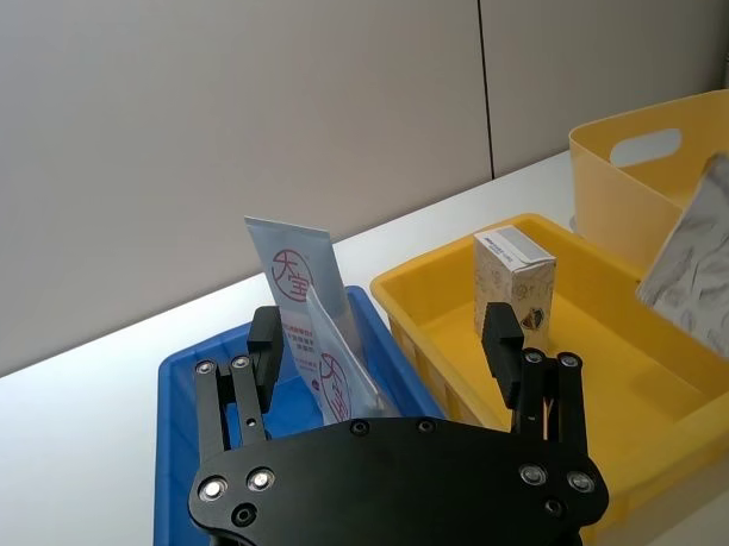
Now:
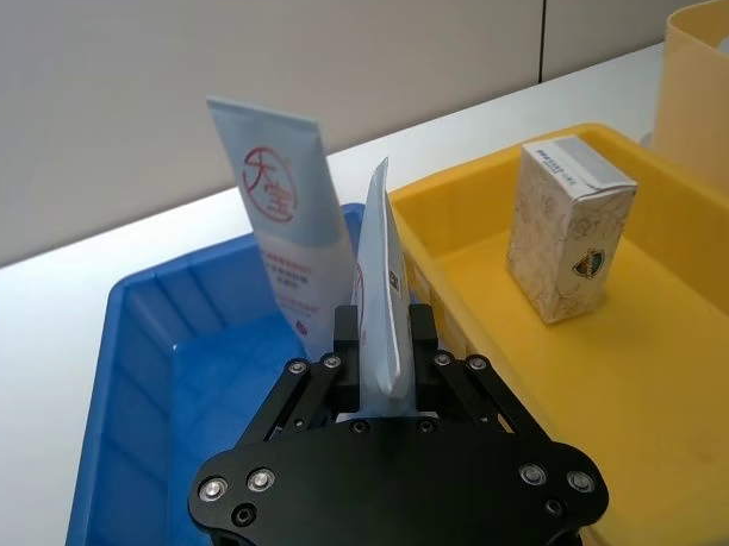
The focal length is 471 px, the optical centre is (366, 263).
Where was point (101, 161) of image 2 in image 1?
[133, 263]
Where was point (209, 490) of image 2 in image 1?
on the gripper
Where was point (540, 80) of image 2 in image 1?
[493, 176]
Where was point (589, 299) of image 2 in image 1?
[539, 347]
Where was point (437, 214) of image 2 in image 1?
[417, 290]
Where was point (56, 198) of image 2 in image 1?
[93, 296]
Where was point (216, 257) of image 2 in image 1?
[244, 334]
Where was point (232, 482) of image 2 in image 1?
on the gripper
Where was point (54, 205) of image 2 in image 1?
[90, 302]
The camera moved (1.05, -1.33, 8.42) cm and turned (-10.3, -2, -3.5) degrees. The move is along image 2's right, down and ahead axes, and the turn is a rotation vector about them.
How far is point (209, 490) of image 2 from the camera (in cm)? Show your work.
Match in image 1: it moves with the camera, so can't triangulate
Depth ≈ 10.3 cm
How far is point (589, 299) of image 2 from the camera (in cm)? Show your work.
Match in image 1: (539, 347)
Lens distortion: small
Corrected for the turn = (539, 347) rotated by (10.3, 2, 3.5) degrees = (552, 273)
Parallax in x = 552 - 589 = -37 px
Pixels from centre = 552 - 366 = 186 px
Depth = (focal length × move right - pixels from centre × move ahead) / parallax = (471 × 1.05 - 186 × 8.42) / (-37) = (494.55 - 1566.12) / (-37) = -1071.57 / (-37) = 29.0 cm
